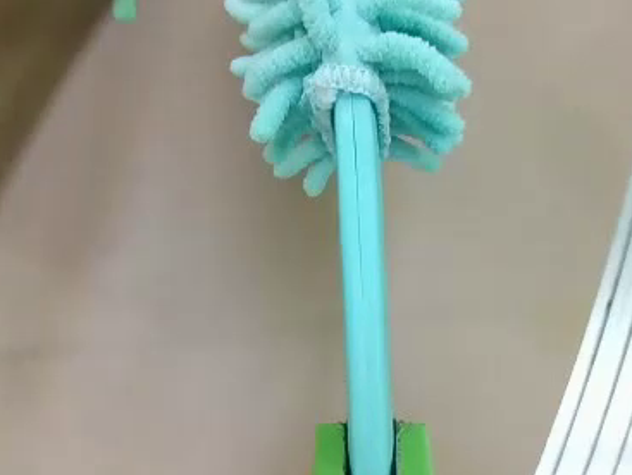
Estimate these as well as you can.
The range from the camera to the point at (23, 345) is 376 mm.
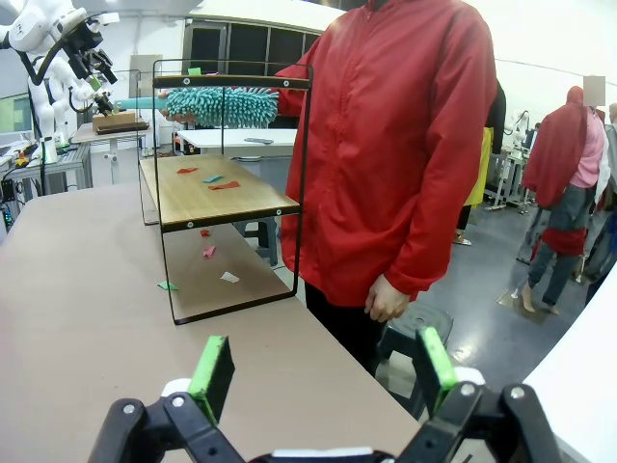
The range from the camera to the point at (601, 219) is 2205 mm.
